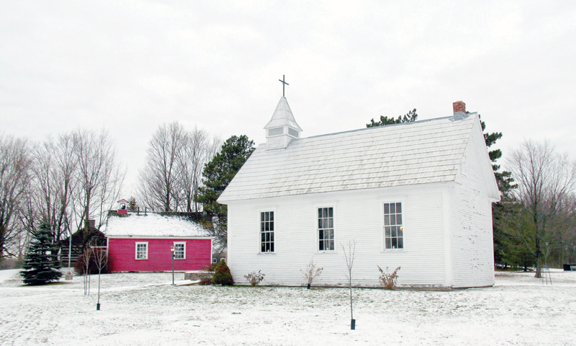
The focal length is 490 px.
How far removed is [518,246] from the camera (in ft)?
96.4

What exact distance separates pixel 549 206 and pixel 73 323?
3067 cm

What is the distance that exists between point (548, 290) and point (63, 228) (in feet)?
128

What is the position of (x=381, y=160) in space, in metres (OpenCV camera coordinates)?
(3.76, -0.51, 19.88)

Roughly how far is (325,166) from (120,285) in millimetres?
11759

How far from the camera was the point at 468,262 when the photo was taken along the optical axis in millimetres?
18516

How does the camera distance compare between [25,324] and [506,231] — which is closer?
[25,324]

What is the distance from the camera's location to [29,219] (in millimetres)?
41312

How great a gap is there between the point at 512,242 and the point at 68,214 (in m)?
35.2

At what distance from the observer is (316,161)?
22.1 m

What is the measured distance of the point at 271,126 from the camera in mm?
24906

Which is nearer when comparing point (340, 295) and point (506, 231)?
point (340, 295)

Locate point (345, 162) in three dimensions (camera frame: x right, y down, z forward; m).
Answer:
(2.46, -0.44, 20.94)

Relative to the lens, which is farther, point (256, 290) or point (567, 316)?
point (256, 290)

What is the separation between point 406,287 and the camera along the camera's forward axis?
57.9ft

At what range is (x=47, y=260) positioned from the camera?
28.0 m

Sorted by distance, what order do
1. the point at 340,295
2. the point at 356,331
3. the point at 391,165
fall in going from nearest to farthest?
the point at 356,331
the point at 340,295
the point at 391,165

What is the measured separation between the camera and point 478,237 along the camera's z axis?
64.8 ft

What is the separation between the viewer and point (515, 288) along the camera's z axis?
17375mm

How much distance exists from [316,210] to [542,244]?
1491cm

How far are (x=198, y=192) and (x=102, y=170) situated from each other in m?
9.00

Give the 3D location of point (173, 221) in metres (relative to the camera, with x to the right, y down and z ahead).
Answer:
(-8.99, 3.83, 38.88)

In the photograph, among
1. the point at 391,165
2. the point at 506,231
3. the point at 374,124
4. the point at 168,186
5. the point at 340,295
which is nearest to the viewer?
the point at 340,295
